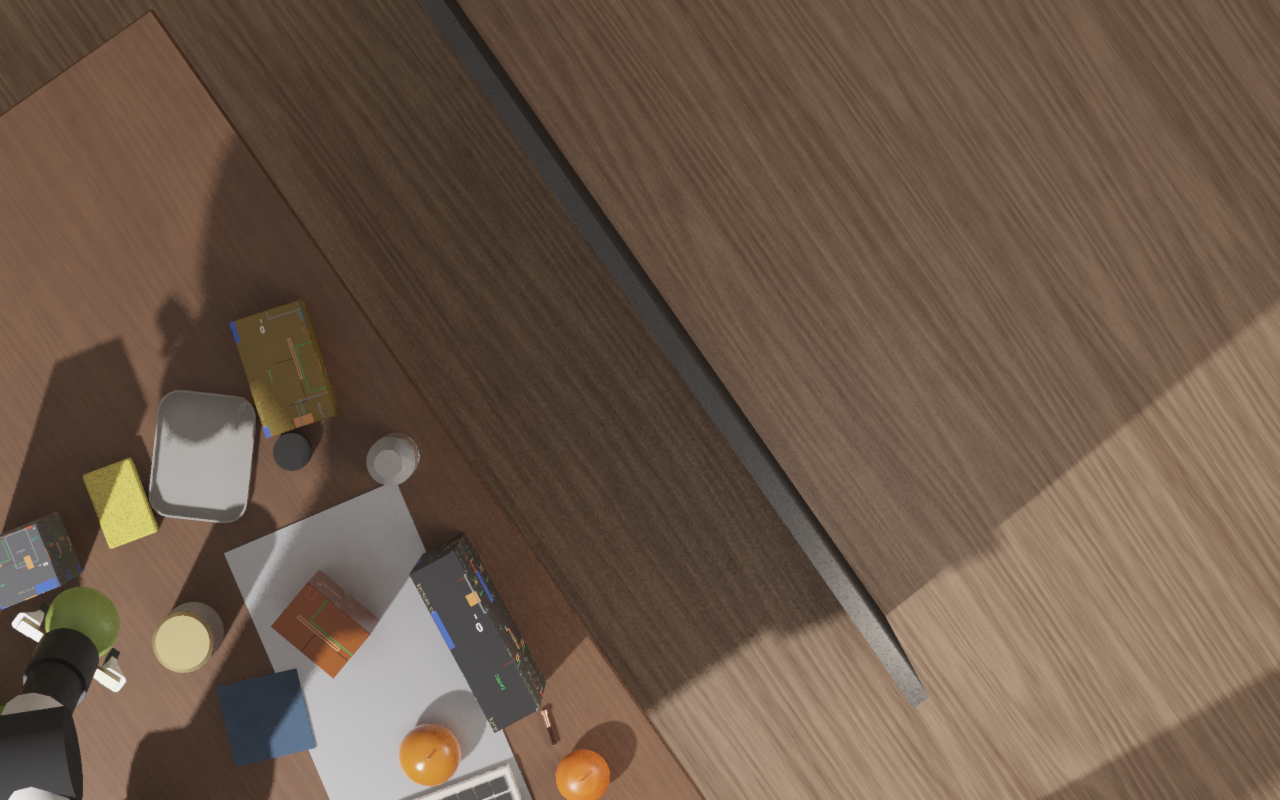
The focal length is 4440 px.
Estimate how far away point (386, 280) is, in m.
5.526
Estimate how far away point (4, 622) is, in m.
4.885
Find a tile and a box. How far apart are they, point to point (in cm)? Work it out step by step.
Tile: pixel (265, 717), depth ≈ 488.2 cm
Box: pixel (35, 559), depth ≈ 470.0 cm
Gap in the image plane ≈ 29.1 cm
Depth gap = 488.2 − 470.0 = 18.2 cm
Total distance = √(gap in the image plane² + depth gap²) = √(29.1² + 18.2²) = 34.3 cm
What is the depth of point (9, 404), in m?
4.874
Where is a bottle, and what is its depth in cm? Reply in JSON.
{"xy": [392, 459], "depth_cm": 473.8}
